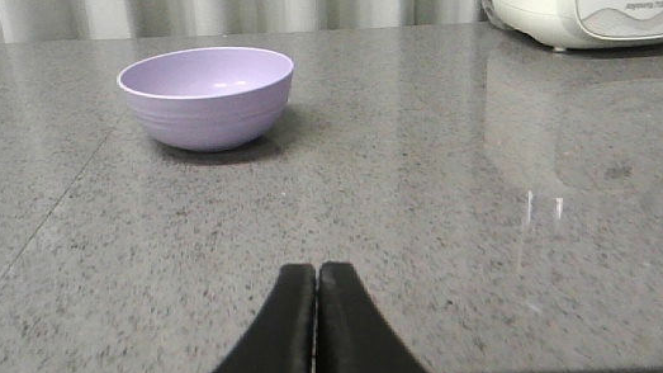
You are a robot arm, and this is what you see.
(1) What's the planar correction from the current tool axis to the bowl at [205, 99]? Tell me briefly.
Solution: It's 7 cm left and 5 cm down.
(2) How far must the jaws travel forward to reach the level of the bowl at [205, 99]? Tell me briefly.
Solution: The bowl at [205, 99]: 31 cm.
